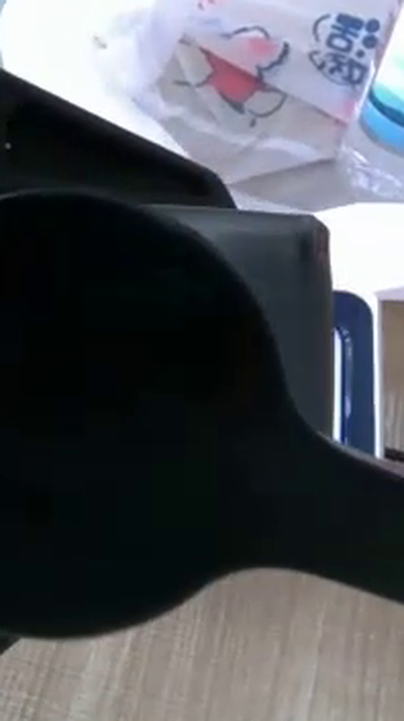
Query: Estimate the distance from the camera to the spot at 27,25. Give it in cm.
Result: 30.8 centimetres
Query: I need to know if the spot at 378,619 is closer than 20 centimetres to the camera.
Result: no
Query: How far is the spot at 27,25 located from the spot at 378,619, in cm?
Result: 31.2 centimetres
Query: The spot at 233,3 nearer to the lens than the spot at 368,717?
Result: no
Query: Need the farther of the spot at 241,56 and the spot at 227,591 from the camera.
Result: the spot at 241,56
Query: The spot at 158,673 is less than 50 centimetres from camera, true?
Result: yes
